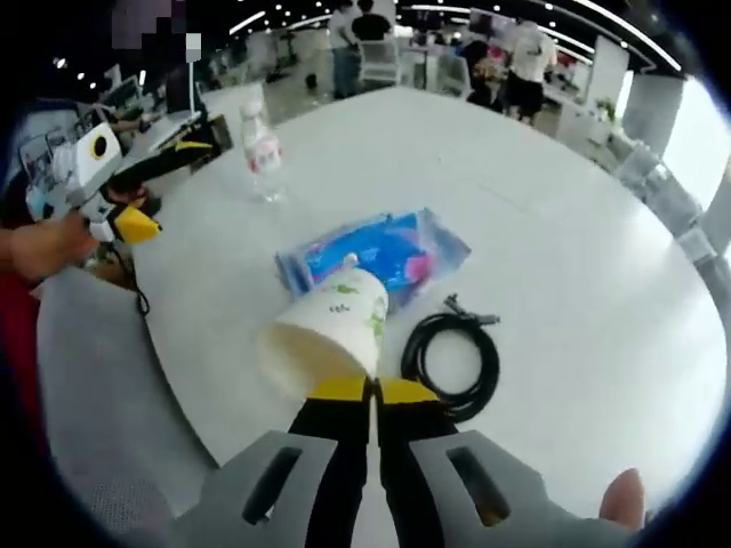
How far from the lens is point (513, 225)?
1.096 feet

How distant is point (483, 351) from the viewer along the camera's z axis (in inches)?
8.74

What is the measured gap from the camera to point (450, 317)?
238 mm

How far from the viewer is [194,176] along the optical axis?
0.486 m

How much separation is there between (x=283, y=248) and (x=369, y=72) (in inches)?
110.37

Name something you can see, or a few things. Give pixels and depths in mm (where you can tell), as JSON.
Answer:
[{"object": "clear water bottle", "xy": [263, 148]}, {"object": "round white table", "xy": [571, 228], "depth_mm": 333}, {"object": "white paper cup", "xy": [328, 331], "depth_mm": 106}, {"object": "coiled black cable", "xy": [452, 363]}, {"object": "blue wipes packet", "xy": [377, 251], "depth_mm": 263}]

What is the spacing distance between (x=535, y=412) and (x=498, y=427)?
0.048 metres

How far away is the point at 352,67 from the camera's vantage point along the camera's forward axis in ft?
8.237

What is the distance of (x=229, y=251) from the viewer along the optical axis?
1.052 ft

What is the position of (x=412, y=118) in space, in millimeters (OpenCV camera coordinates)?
(124, -442, 603)

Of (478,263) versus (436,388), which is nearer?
(436,388)

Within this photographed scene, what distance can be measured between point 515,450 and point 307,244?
1.101 feet

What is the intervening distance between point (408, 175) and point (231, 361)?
399mm

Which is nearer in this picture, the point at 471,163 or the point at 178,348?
the point at 178,348

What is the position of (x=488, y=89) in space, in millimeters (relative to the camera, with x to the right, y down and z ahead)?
(1166, -1782, 1699)

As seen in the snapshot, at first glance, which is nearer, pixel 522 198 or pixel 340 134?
pixel 522 198

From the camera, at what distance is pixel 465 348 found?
0.231m

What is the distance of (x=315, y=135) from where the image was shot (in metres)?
0.542
